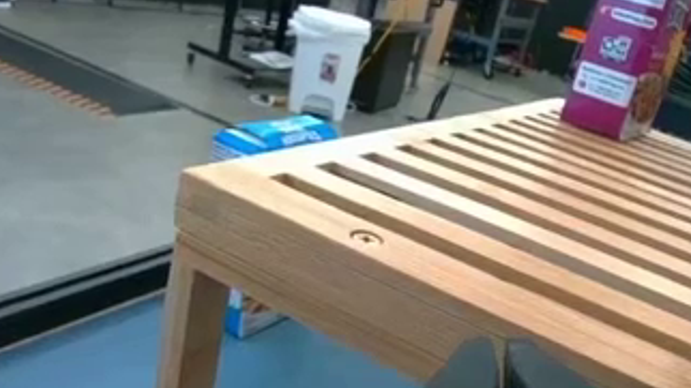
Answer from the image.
1. is pixel (3, 155) closer than 1 metre to the camera
Options: No | Yes
No
2. How far away from the viewer does pixel (54, 101) sit?
Options: 2.5 metres | 3.5 metres | 1.7 metres | 4.9 metres
3.5 metres
3. Kindly provide the distance between pixel (3, 155) and pixel (76, 204).
Options: 1.7 metres | 0.9 metres | 0.2 metres | 0.5 metres
0.5 metres
4. please estimate depth for pixel (76, 204)
Options: 1.4 metres | 4.7 metres | 2.5 metres
2.5 metres
5. Which has the larger distance to the camera, pixel (200, 95) or pixel (155, 187)?
Options: pixel (200, 95) | pixel (155, 187)
pixel (200, 95)
6. Which is closest to the camera between pixel (228, 382) and pixel (378, 67)?
Options: pixel (228, 382) | pixel (378, 67)
pixel (228, 382)
